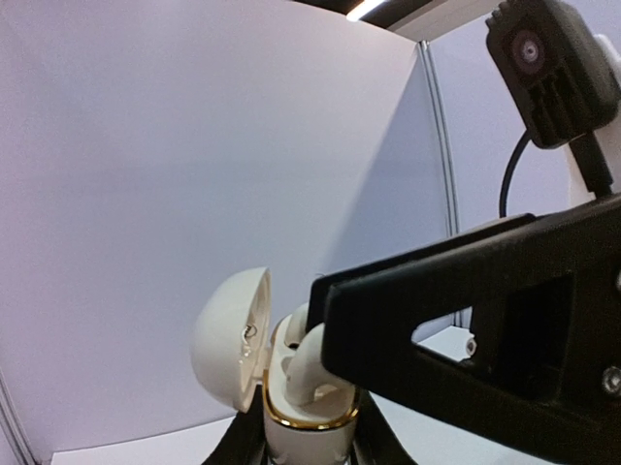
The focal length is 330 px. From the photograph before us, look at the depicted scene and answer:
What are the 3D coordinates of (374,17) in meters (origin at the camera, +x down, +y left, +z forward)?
(-2.020, -0.636, 2.699)

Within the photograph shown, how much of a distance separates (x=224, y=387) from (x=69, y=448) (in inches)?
27.33

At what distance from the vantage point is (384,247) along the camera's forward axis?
822mm

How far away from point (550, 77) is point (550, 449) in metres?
0.104

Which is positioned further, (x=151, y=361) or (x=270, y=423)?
(x=151, y=361)

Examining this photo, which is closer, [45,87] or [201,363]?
[201,363]

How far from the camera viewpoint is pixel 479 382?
0.165 ft

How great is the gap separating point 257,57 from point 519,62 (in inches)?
26.30

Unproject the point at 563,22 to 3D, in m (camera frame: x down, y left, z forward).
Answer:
(-0.062, -0.077, 0.066)

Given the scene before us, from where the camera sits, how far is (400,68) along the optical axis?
0.883 meters

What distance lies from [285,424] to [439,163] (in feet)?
3.337

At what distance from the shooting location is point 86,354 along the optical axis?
467 millimetres

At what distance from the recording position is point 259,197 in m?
0.651

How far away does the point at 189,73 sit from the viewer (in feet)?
1.881

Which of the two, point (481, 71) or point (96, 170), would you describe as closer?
point (96, 170)

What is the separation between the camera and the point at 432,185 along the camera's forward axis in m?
0.935

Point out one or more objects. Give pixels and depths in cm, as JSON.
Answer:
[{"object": "cream charging case", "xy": [304, 410], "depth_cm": 6.0}, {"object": "earbud", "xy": [309, 363], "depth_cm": 6.1}]

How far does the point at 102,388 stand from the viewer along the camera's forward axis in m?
0.474
